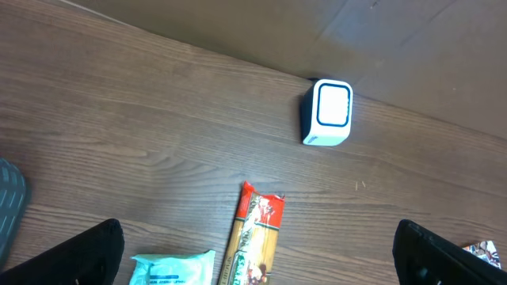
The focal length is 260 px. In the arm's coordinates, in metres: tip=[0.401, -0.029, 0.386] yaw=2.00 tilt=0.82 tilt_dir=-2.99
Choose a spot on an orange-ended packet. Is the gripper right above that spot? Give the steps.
Orange-ended packet: at (247, 266)
Where the gripper would land: (191, 229)
Offset right in the picture ~ 0.094 m
Offset up in the picture ~ -0.059 m
Picture right, in the arm's axes = (cos(yaw), sin(yaw)) = (cos(2.00), sin(2.00)) = (-0.416, 0.909)
Picture up, in the arm's axes = (-sin(yaw), cos(yaw)) = (-0.909, -0.416)
Move = offset right * picture right + offset up * picture up = 0.094 * (-0.416, 0.909) + (-0.059) * (-0.909, -0.416) = (0.015, 0.110) m
Goal = tip + move = (0.401, -0.029) + (0.015, 0.110) = (0.416, 0.081) m
Distance to move = sqrt(0.015**2 + 0.110**2) = 0.111 m
Lined up (within 0.02 m)? 0.111 >= 0.02, so no
